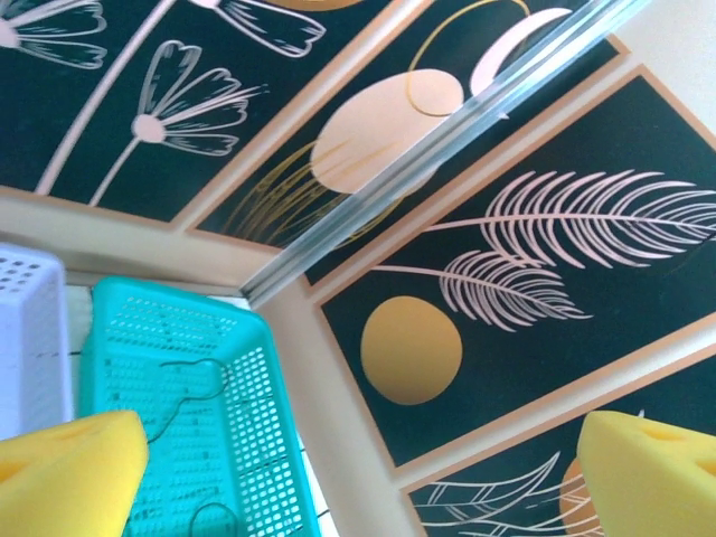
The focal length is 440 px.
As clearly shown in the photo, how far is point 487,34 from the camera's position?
571 millimetres

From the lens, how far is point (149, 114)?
17.97 inches

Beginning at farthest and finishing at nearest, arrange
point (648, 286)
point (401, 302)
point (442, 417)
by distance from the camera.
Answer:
point (401, 302) > point (442, 417) > point (648, 286)

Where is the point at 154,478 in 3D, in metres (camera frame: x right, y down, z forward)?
(-0.236, 0.243, 0.515)

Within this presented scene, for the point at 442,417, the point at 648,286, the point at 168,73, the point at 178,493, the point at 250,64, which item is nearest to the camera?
the point at 168,73

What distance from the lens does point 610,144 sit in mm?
604

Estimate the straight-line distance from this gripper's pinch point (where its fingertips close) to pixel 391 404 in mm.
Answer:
672

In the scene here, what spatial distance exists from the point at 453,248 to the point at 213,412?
438mm

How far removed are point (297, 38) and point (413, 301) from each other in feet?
1.420

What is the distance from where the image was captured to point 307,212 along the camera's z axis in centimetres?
75.6

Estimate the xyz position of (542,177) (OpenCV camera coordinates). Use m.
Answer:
(0.273, -0.137, 0.646)

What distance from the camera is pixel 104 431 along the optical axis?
8.1 centimetres

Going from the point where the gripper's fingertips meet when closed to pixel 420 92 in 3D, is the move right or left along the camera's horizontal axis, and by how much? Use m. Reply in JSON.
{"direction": "right", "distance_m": 0.088}

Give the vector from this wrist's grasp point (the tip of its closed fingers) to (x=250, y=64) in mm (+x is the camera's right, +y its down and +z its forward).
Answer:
(-111, -249, 364)

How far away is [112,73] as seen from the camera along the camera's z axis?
40.2 centimetres

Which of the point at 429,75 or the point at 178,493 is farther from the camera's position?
the point at 429,75

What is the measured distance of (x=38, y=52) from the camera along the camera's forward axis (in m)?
0.361

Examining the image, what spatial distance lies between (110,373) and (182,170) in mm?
267

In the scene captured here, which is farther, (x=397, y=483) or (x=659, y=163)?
(x=397, y=483)

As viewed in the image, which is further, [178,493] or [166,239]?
[166,239]

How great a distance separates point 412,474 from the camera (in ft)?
2.310

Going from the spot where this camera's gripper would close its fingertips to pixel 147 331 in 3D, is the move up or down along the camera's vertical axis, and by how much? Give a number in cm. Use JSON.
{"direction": "down", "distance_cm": 4.6}

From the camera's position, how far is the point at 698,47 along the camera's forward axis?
0.563 m

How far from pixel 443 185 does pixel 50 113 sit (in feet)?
1.750

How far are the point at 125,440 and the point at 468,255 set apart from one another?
64.9cm

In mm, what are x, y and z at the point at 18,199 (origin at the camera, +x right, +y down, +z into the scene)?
(-365, -77, 474)

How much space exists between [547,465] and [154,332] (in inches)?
22.22
